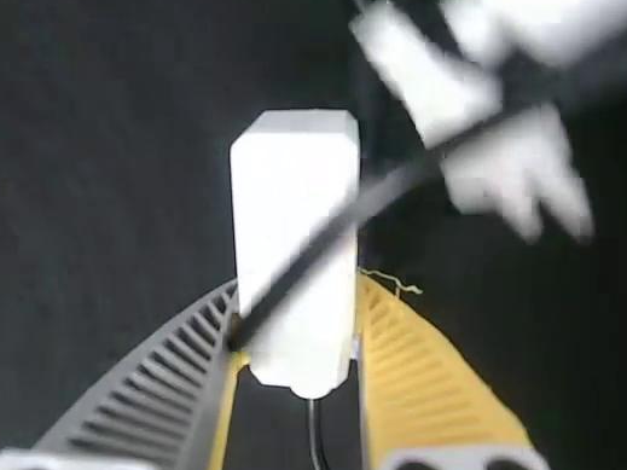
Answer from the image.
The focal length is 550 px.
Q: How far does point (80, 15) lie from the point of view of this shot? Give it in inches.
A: 4.1 in
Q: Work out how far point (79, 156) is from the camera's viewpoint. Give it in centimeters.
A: 11.8 cm
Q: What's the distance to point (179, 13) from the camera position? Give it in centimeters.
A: 10.4 cm
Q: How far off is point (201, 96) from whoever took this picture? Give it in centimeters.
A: 11.2 cm
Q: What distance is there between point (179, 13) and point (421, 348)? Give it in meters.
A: 0.079 m
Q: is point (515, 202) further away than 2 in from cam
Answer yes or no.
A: yes
